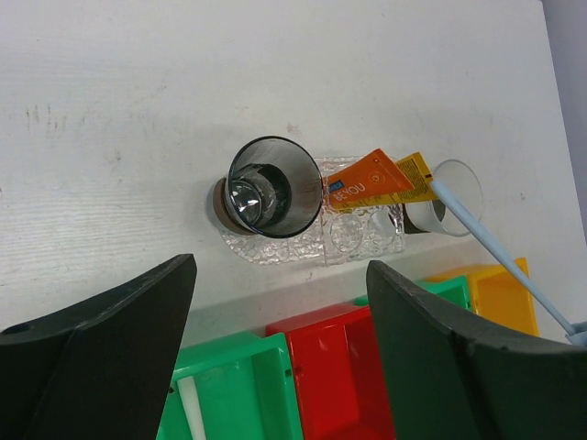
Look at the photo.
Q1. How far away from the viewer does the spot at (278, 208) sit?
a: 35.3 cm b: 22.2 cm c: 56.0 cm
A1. a

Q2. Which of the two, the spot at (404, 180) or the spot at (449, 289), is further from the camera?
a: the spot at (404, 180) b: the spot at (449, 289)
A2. b

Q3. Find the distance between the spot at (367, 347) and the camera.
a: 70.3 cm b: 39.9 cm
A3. b

